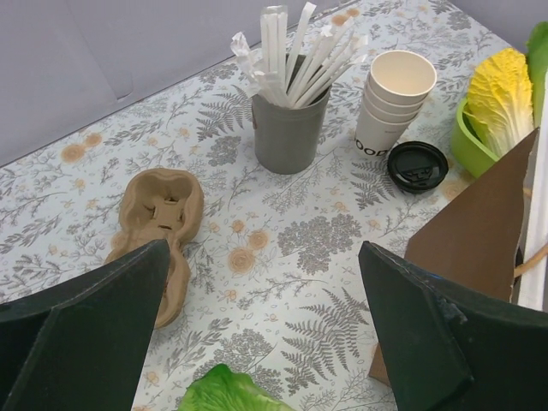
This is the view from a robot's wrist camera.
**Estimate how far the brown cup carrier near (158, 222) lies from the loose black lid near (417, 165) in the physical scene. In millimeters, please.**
420 millimeters

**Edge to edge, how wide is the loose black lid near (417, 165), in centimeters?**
Just about 9.4 centimeters.

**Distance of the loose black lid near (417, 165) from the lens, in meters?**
I'd say 0.552 meters.

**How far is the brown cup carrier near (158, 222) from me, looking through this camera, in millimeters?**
Around 488 millimeters.

